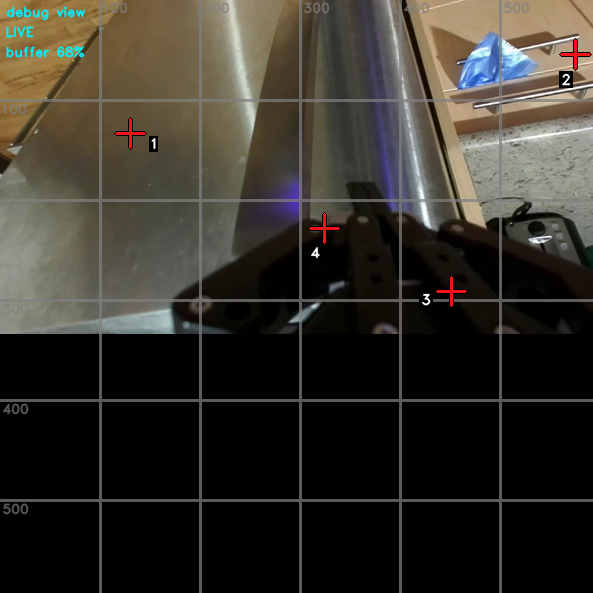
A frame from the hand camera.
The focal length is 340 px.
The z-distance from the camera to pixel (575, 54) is sixty-three centimetres.
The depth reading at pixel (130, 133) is fifty-eight centimetres.
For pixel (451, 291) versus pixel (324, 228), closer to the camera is pixel (451, 291).
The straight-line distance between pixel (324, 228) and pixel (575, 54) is seventy-five centimetres.
